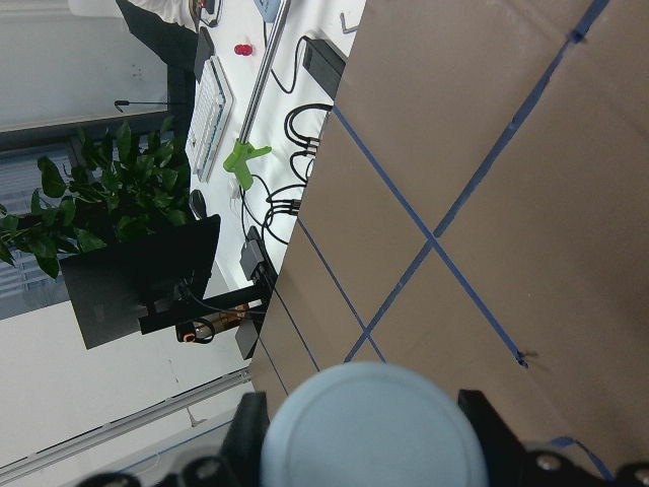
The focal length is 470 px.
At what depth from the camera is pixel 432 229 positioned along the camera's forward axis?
542mm

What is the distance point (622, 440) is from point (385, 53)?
1.464ft

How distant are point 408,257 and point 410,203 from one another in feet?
0.237

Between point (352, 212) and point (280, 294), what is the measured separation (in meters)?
0.382

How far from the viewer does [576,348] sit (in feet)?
1.381

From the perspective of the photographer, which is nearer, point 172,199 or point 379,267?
point 379,267

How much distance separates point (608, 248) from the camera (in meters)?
0.372

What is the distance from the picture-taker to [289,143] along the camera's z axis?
0.942 m

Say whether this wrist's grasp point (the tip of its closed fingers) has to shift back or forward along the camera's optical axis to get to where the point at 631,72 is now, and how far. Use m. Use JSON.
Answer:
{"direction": "forward", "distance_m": 0.166}

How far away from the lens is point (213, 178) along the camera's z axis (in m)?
1.409

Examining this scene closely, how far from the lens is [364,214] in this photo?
2.137 ft

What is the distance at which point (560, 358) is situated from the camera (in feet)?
1.440

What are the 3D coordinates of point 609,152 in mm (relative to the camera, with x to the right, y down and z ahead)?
(212, -68, 352)

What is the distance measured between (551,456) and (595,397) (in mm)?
370

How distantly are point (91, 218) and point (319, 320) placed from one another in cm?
240.9

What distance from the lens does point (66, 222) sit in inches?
105.12

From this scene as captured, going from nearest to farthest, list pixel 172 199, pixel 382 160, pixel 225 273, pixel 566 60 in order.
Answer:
pixel 566 60
pixel 382 160
pixel 225 273
pixel 172 199

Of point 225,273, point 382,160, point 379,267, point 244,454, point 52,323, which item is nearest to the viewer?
point 244,454

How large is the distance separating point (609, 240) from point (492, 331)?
0.560ft

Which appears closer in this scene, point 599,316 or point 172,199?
point 599,316

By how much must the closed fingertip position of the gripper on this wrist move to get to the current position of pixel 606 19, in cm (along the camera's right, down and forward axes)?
(18.6, -21.5, 17.0)

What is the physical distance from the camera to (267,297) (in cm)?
121.5

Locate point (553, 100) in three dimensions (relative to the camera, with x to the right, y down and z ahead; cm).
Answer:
(18.2, -11.5, 37.9)

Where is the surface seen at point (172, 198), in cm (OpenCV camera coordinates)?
(-91.7, -27.0, 281.5)

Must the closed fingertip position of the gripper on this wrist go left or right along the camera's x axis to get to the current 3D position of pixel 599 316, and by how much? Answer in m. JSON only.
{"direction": "right", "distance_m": 0.217}

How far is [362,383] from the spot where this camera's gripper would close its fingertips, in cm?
3.4

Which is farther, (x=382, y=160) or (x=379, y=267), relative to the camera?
(x=379, y=267)
